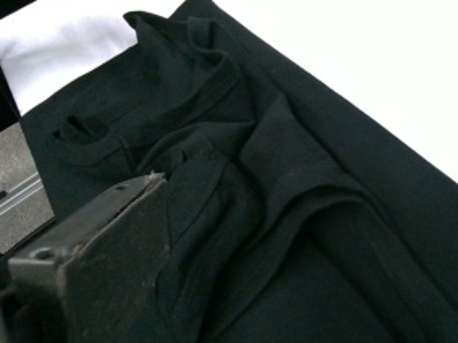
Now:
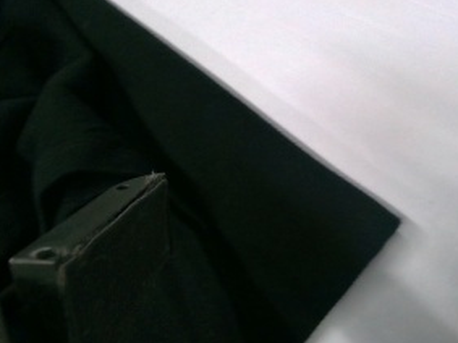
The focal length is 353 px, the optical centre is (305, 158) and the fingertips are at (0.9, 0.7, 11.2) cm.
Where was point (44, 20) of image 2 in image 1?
[245, 63]
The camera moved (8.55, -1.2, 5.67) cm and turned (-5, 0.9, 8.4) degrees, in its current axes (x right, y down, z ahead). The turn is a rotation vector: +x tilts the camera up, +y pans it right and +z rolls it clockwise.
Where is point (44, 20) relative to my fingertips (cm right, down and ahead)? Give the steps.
In image 1: (245, 63)
Lens distortion: small
With the camera's turn undone = (245, 63) rotated by (5, -0.9, -8.4) degrees = (222, 39)
Shift in x = 222 − 44 = 178 px
Pixels from centre = 222 − 305 = -83 px
Depth = (focal length × move right − pixels from centre × move ahead) ÷ shift = (353 × 8.55 − (-83) × 5.67) ÷ 178 = (3018.15 − (-470.61)) ÷ 178 = 3488.76 ÷ 178 = 19.6 cm
Right of the camera ≈ -14.7 cm
Down from the camera ≈ -7.8 cm
Offset = (right, down, depth) − fingertips = (-14.7, -7.8, 19.6) − (0.9, 0.7, 11.2) = (-15.6, -8.5, 8.4) cm
Between the fingers? no
